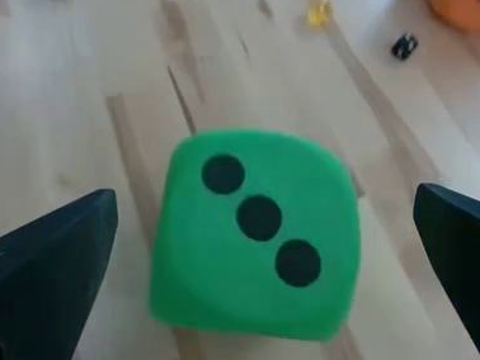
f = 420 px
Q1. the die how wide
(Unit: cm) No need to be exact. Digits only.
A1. 8

